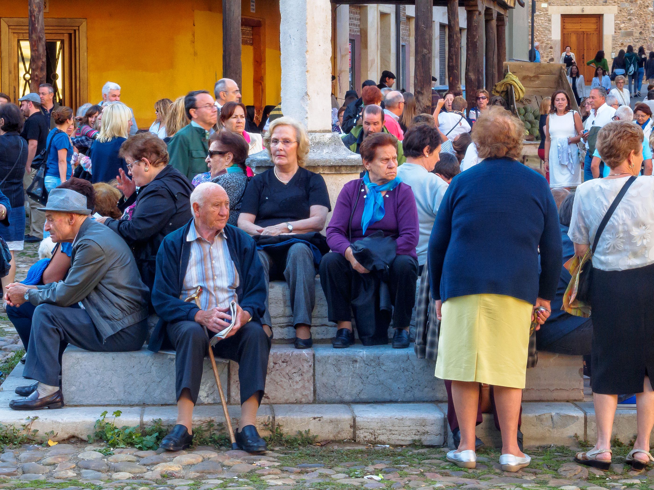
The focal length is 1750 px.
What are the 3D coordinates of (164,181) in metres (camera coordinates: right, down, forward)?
(-0.95, -0.37, 10.23)

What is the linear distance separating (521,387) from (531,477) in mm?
412

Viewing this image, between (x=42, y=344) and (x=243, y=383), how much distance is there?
117 cm

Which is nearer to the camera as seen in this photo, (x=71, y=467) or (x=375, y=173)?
(x=71, y=467)

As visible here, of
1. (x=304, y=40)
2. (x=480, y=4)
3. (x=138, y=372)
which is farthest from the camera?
(x=480, y=4)

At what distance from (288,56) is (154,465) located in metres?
4.18

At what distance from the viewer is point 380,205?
10266 millimetres

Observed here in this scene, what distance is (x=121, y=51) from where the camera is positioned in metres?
28.1

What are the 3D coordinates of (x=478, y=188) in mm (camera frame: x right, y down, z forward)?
(693, -258, 8008)

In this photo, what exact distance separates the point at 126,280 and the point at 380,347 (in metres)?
1.53

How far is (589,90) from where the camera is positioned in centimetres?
5884

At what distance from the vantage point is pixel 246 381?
8.87m

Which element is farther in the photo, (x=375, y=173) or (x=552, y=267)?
(x=375, y=173)

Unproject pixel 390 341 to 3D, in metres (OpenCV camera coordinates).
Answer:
(0.37, 0.57, 10.31)

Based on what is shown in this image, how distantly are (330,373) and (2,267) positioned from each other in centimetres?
321

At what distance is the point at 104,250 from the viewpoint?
30.6 feet

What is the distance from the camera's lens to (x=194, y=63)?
94.8 ft

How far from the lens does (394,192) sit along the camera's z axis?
1031 cm

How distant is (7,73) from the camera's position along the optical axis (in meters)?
27.3

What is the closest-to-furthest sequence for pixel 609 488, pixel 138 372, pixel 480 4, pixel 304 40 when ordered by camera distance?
1. pixel 609 488
2. pixel 138 372
3. pixel 304 40
4. pixel 480 4

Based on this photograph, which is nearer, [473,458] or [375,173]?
[473,458]

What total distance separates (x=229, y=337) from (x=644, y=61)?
60787 mm

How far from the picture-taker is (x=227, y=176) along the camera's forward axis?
1127cm
